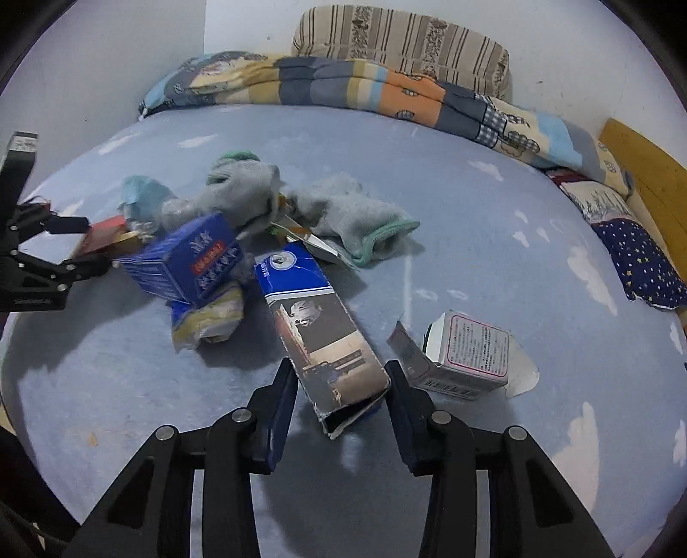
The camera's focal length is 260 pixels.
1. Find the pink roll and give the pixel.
I'd need a view that shows the pink roll, and this one doesn't.
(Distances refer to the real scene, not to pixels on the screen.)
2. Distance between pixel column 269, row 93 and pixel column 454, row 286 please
around 78.7 cm
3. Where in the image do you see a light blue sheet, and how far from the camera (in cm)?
column 429, row 180, 34.1 cm
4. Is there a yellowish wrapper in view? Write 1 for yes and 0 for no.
1
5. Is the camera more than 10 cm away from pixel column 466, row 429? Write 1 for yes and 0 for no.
0
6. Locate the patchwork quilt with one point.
column 365, row 89
